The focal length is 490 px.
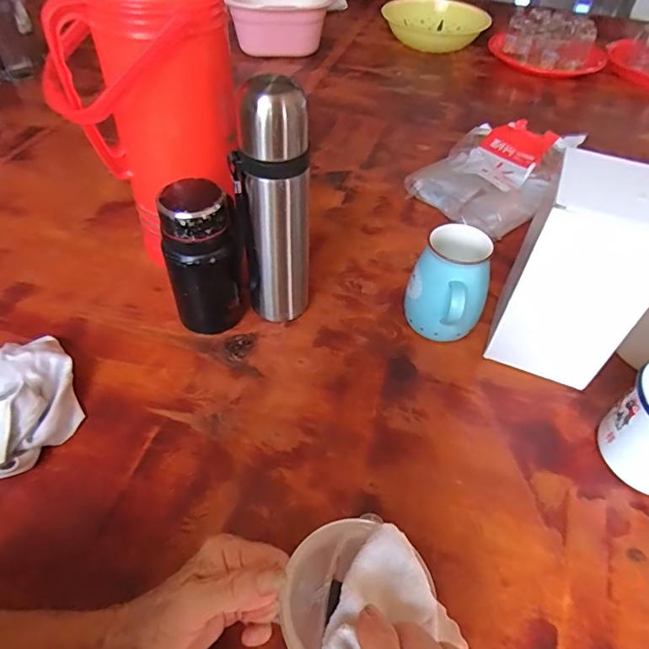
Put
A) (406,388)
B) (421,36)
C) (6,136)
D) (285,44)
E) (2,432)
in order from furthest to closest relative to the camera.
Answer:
(421,36) → (285,44) → (6,136) → (406,388) → (2,432)

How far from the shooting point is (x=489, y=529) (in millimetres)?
411

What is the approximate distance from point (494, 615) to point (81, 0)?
0.599 m

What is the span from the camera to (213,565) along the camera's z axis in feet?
0.996

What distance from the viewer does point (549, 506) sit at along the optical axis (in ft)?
1.409

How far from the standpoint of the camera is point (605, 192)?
401 millimetres

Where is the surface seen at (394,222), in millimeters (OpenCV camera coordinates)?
(101, -147, 701)

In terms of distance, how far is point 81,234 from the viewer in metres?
0.651

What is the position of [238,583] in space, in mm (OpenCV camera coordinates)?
(-48, 144, 272)

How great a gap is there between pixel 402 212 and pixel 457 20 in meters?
0.817

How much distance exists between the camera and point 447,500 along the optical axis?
427mm

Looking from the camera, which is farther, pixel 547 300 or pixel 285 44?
pixel 285 44

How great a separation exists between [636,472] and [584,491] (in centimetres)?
4.8

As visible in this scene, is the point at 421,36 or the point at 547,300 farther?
the point at 421,36

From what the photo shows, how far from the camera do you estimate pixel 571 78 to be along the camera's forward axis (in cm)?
110.1

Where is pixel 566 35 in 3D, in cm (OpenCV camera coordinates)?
(53.9, -64.2, 108.8)

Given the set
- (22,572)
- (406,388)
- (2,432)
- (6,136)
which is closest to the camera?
(22,572)

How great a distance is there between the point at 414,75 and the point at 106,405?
972mm

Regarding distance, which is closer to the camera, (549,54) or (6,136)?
(6,136)

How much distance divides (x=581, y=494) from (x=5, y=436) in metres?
0.508

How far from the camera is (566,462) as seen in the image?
1.505 feet

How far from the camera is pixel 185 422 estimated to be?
1.545ft

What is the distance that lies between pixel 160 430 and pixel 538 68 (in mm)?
1132
